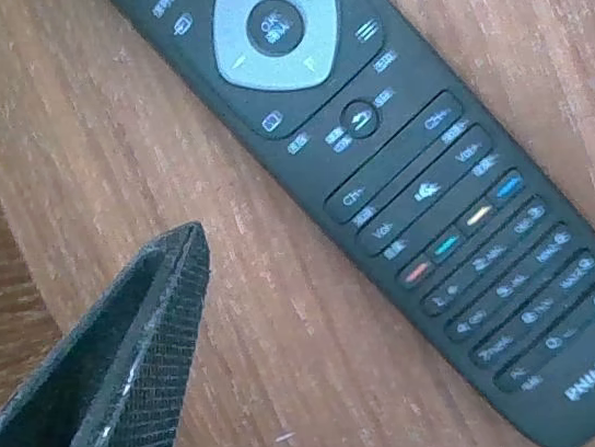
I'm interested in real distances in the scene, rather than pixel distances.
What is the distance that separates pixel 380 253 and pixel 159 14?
81 mm

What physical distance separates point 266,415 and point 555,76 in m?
0.125

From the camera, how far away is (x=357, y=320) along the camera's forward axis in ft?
0.652

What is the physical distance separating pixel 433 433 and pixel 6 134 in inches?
5.80

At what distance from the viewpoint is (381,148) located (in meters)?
0.176

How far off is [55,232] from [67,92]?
0.039 metres

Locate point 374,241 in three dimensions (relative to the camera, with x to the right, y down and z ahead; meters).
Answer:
(0.020, 0.005, 0.178)

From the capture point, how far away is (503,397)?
0.578 ft

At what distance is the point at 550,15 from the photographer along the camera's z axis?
0.608 feet

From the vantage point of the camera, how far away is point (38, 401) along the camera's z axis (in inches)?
3.29

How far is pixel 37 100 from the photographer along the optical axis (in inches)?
8.21

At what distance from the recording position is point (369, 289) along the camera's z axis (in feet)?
0.650

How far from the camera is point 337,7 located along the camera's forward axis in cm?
17.4

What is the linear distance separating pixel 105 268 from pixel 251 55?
7.5 centimetres

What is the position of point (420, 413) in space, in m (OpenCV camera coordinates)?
(0.036, 0.055, 0.197)

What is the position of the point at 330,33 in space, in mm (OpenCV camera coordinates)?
(9, -46, 175)

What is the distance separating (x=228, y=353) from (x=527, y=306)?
86 mm

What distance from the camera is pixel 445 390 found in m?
0.196
